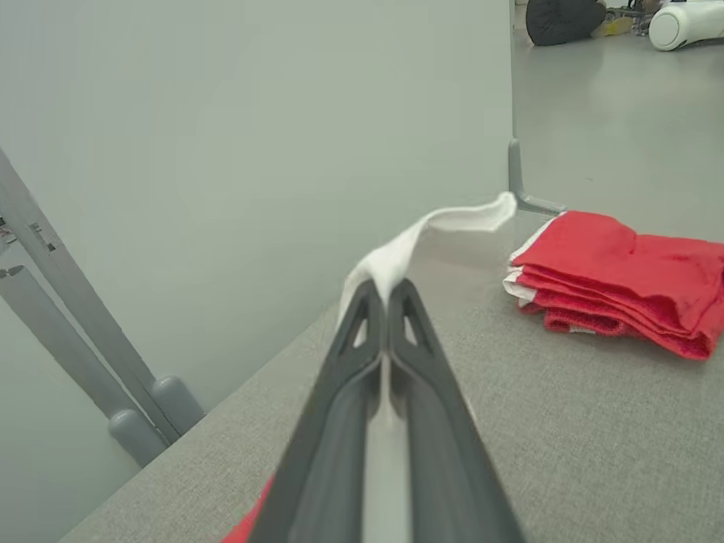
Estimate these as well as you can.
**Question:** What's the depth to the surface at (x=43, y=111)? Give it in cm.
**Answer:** 44.6

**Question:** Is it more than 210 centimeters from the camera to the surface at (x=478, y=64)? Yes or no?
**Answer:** No

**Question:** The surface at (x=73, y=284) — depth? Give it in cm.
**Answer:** 50.8

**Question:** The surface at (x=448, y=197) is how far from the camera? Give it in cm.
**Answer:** 103.9

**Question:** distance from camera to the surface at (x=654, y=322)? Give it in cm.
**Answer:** 29.8

